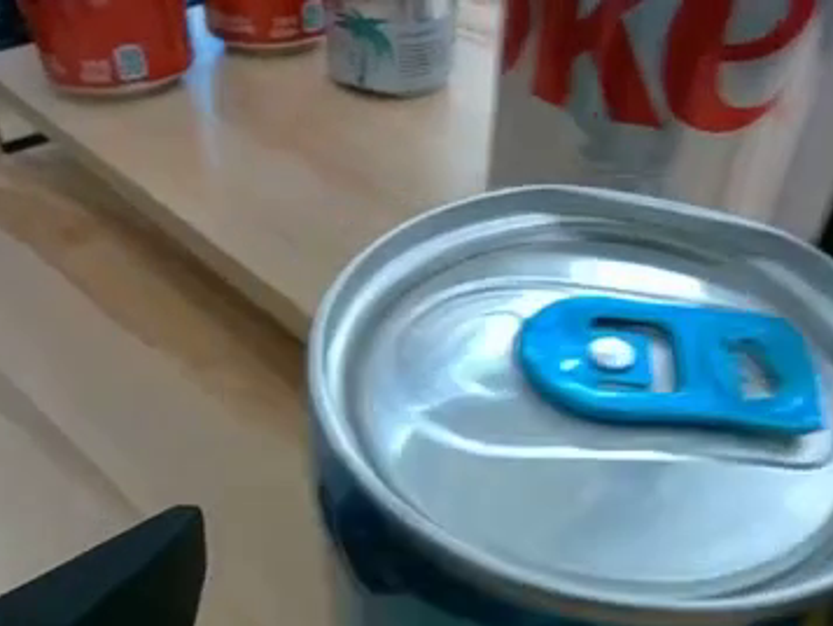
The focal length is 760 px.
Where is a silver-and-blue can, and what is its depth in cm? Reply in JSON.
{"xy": [661, 409], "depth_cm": 6.9}
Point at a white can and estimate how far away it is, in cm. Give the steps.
Position in the image: (393, 36)
Edge pixels: (327, 47), (453, 47)
Span in pixels = 453 − 327 = 126 px
Real span ≈ 5.3 cm
Distance = focal length × real span ÷ span in pixels = 760 × 5.3 ÷ 126 = 32.0 cm
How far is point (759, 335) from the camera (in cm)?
7.6
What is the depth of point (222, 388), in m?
0.264
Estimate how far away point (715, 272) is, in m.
0.083
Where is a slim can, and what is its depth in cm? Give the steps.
Position in the image: (113, 43)
Edge pixels: (38, 47), (190, 47)
Span in pixels = 190 − 38 = 152 px
Real span ≈ 6.0 cm
Distance = focal length × real span ÷ span in pixels = 760 × 6.0 ÷ 152 = 30.0 cm
